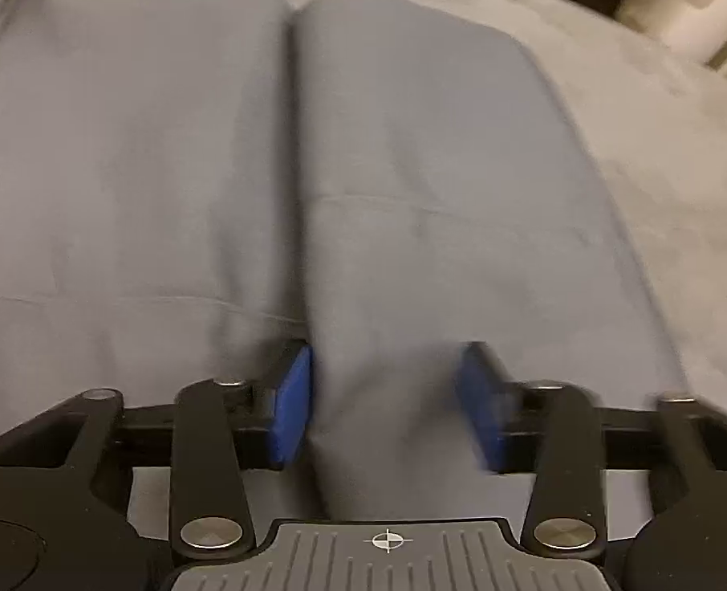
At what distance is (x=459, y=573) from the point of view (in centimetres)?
6.3

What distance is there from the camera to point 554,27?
41.2 cm

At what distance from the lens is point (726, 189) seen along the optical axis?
39.9 cm

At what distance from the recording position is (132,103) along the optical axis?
0.201 metres

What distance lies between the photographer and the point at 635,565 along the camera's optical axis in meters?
0.061

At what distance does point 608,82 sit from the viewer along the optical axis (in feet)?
1.315

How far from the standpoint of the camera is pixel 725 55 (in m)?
1.770

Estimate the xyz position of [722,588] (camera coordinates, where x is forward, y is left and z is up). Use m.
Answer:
(0.055, -0.041, -0.036)

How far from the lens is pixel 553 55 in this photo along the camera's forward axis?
1.265 feet

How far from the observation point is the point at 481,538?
67 millimetres
